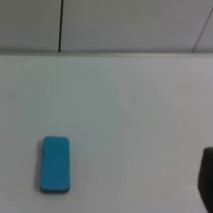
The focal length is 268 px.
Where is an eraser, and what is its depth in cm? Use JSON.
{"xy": [55, 164], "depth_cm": 42.9}
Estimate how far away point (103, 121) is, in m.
0.53
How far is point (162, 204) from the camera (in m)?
0.41
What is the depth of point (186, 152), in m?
0.49
